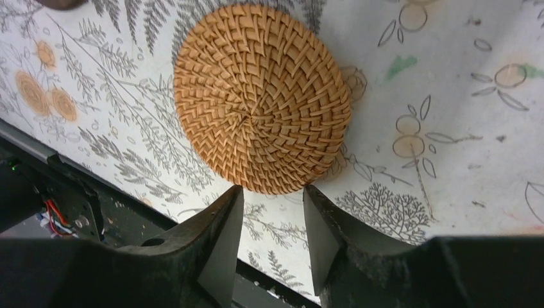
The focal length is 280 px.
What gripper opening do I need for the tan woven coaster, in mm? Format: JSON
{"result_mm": 94}

